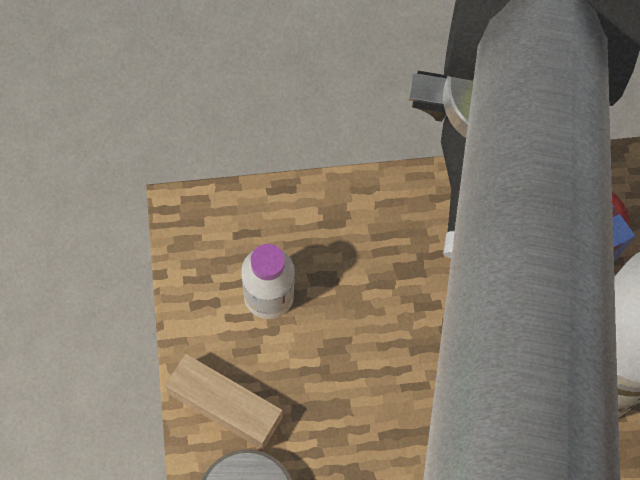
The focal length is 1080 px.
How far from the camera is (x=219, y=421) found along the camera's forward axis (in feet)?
3.20

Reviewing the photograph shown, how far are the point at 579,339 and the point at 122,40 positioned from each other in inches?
71.02

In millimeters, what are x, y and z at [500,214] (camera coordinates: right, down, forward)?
(82, -12, 488)

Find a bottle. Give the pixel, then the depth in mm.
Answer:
(268, 281), 957 mm

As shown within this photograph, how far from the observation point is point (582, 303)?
449mm

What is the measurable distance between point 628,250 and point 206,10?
4.229 ft

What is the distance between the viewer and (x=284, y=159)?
2031mm

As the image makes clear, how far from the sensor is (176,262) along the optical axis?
1.05 metres

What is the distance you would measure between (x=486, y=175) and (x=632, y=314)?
1.053 feet

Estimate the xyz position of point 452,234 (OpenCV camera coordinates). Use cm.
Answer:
(10.5, -0.4, 85.6)

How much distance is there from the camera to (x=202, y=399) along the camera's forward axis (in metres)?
0.97

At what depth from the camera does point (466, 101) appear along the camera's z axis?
80.1cm

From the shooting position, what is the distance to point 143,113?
6.750ft

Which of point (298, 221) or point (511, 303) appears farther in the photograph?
point (298, 221)

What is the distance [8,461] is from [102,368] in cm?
21.7

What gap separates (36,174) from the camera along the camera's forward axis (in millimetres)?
2003

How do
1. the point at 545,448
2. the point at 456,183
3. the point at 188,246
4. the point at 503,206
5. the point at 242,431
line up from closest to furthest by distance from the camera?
the point at 545,448 < the point at 503,206 < the point at 456,183 < the point at 242,431 < the point at 188,246

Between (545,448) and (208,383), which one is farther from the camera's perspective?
(208,383)
